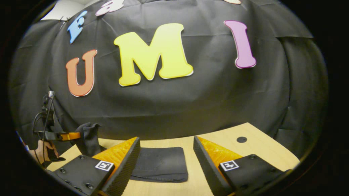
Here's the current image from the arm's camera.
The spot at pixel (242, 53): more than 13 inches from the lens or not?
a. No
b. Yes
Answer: b.
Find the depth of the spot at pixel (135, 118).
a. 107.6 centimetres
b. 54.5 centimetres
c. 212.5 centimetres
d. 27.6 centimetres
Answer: b.
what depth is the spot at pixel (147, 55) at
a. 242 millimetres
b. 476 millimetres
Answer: b.
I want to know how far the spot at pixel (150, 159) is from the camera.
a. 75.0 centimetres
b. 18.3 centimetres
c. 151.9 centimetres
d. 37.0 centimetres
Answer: d.
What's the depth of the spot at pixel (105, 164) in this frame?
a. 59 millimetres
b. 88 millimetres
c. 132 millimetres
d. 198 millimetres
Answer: a.
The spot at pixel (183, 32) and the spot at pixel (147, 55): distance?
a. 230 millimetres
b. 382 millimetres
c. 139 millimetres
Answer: a.
